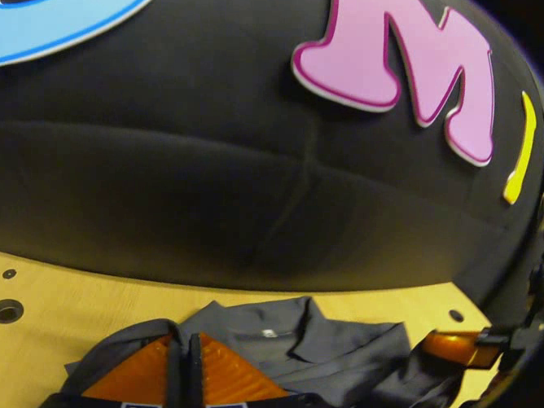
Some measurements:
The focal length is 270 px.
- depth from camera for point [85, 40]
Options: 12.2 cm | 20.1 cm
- 12.2 cm
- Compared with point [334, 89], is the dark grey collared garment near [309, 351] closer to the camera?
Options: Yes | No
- No
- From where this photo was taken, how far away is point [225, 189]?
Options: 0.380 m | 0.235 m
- 0.235 m
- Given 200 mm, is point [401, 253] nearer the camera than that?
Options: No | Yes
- No
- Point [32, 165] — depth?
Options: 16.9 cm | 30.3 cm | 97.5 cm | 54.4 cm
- 16.9 cm
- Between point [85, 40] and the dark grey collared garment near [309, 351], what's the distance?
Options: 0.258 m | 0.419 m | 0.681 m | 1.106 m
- 0.419 m
